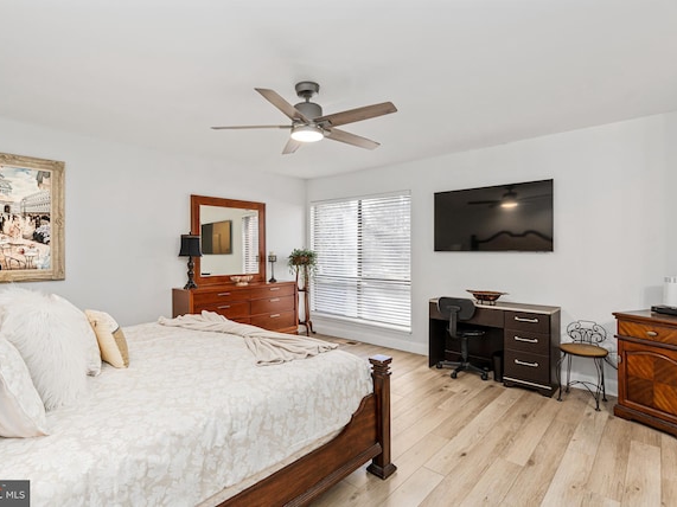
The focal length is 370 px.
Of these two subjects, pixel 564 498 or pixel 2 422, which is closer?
pixel 2 422

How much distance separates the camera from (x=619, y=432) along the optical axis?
287cm

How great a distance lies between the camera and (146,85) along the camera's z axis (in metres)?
2.66

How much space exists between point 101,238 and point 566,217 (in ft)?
15.9

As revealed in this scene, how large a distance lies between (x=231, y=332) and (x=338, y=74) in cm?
205

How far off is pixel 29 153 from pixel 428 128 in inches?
151

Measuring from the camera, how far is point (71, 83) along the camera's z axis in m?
2.60

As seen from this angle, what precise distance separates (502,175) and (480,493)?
3.27 m

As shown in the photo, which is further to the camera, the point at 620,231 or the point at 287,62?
the point at 620,231

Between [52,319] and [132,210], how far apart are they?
2.81 m

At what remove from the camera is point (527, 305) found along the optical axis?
4.07m

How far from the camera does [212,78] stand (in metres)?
2.56

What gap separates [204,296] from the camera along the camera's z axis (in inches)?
174

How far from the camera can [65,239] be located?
12.0ft

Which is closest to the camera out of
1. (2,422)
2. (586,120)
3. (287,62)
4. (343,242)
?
(2,422)

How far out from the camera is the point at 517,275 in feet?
13.8

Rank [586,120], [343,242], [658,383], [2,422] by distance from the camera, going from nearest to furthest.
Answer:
[2,422] → [658,383] → [586,120] → [343,242]

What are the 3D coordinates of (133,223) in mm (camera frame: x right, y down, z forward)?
(-2324, -342, 4156)

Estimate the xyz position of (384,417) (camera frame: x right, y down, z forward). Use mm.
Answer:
(281, 1009, 2305)

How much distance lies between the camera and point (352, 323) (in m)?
5.78

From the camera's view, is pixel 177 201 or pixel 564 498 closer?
pixel 564 498

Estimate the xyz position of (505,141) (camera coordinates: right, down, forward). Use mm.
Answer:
(1830, -1230, 4161)

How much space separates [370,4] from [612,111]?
266 cm
